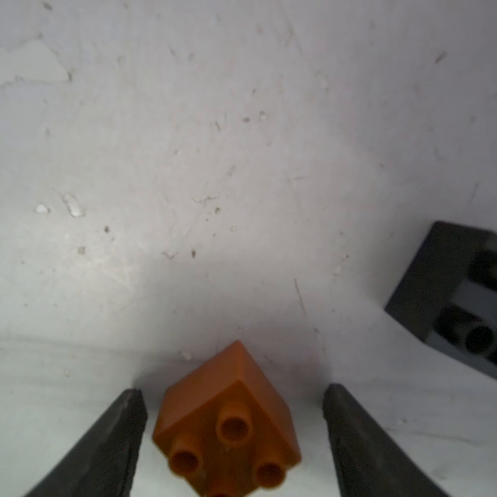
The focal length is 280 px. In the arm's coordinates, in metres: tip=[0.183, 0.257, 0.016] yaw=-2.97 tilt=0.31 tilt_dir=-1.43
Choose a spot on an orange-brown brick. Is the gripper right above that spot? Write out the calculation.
Orange-brown brick: at (224, 432)
Going straight down, the gripper lands at: (232, 402)
Error right in the image: about -0.003 m
Error up in the image: about 0.008 m (measured parallel to the ground, though from here the point appears below the landing spot)
Image right, in the arm's axes = (cos(yaw), sin(yaw)) = (cos(-2.97), sin(-2.97)) = (-0.985, -0.171)
Image up, in the arm's axes = (-sin(yaw), cos(yaw)) = (0.171, -0.985)
Move = error right * image right + error up * image up = -0.003 * (-0.985, -0.171) + 0.008 * (0.171, -0.985) = (0.004, -0.007) m
Target = tip + move = (0.183, 0.257) + (0.004, -0.007) = (0.187, 0.250) m
Distance to move = sqrt(0.004^2 + (-0.007)^2) = 0.008 m
Lined up (within 0.02 m)? 0.008 < 0.02, so yes
